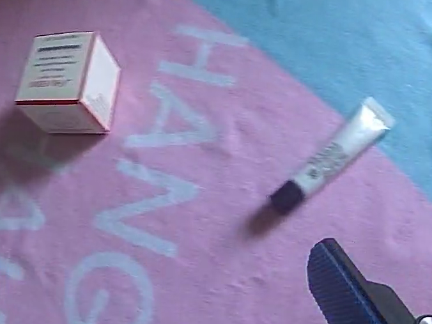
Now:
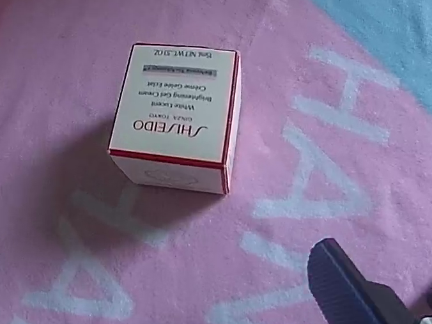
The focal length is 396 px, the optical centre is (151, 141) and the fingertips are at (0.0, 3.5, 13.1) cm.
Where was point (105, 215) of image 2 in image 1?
[28, 157]
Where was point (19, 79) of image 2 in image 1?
out of view
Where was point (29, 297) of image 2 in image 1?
out of view
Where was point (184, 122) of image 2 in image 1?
[58, 78]
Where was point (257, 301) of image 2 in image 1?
[128, 208]
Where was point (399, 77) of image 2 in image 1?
[248, 36]
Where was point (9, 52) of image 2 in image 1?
out of view
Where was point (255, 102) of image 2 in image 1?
[131, 69]
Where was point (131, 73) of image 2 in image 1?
[31, 54]
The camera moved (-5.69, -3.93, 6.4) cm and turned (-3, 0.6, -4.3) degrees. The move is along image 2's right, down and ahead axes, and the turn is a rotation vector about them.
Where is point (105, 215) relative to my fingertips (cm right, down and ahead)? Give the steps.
Same point in image 1: (28, 157)
Lens distortion: small
Without the rotation = (28, 157) rotated by (3, -0.6, 4.3) degrees = (23, 127)
Disparity in y = 127 - 215 = -88 px
Pixels from centre = 127 - 141 = -14 px
Depth = (focal length · move down - pixels from centre · move ahead) / disparity = (396 · (-3.93) - (-14) · 6.4) / (-88) = (-1556.28 - (-89.6)) / (-88) = -1466.68 / (-88) = 16.7 cm
Right of the camera = (x - centre x) · depth / focal length = (105 - 151) · 16.7 / 396 = -1.9 cm
Down from the camera = (y - centre y) · depth / focal length = (215 - 141) · 16.7 / 396 = 3.1 cm
Offset = (right, down, depth) - fingertips = (-1.9, 3.1, 16.7) - (0.0, 3.5, 13.1) = (-1.9, -0.4, 3.6) cm
Between the fingers? no
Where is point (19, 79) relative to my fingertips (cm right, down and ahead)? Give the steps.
Same point in image 1: out of view, so can't triangulate
Depth by eye ≈ 20.2 cm
Right of the camera ≈ -7.1 cm
Down from the camera ≈ -3.3 cm
Offset = (right, down, depth) - fingertips = (-7.1, -3.3, 20.2) - (0.0, 3.5, 13.1) = (-7.1, -6.8, 7.1) cm
Between the fingers? no
